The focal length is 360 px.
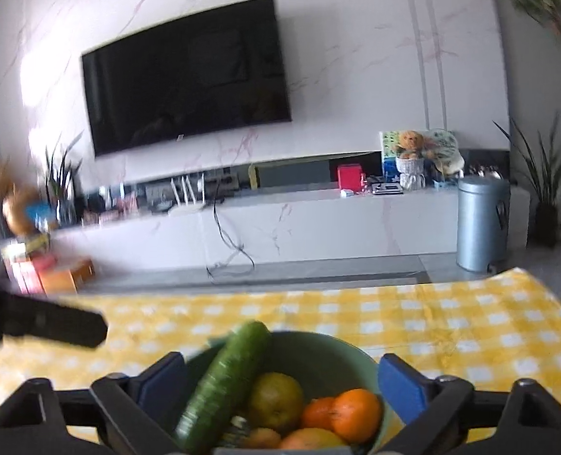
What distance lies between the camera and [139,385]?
0.307 feet

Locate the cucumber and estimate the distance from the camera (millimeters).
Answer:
[223, 386], 265 millimeters

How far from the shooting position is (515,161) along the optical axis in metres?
1.702

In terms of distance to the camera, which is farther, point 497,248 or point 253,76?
point 253,76

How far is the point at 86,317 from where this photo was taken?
0.133 meters

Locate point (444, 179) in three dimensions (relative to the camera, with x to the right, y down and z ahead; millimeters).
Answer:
(839, -264, 1734)

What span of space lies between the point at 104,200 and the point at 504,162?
2.459 metres

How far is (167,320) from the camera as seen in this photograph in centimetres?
55.8

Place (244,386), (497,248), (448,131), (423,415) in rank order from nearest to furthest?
(423,415) → (244,386) → (497,248) → (448,131)

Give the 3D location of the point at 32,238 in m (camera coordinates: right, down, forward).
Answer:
(-1.622, 0.022, 1.986)

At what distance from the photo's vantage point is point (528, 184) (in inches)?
65.20

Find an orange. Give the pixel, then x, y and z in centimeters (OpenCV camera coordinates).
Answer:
[357,414], at (5.8, 13.8, 24.0)

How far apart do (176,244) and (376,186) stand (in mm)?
1083

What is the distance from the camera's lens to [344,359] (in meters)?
0.309

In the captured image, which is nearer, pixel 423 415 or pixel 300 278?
pixel 423 415

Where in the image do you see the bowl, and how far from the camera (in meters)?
[337, 350], 0.316 meters

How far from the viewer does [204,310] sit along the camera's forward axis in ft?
1.891

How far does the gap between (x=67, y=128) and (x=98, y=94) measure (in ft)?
1.295

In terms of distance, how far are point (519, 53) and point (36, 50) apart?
3.062 metres

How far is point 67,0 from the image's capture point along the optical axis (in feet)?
5.874
